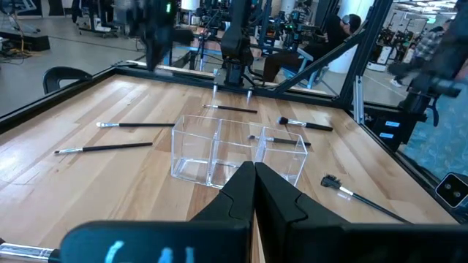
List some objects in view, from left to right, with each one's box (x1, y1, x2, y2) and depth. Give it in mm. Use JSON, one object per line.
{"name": "black chair", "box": [43, 66, 93, 94], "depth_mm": 549}
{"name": "clear plastic organizer", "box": [171, 115, 308, 188], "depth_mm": 424}
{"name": "black makeup brush", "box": [277, 116, 333, 132], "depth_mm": 582}
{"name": "black makeup brush", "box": [321, 175, 412, 224], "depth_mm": 389}

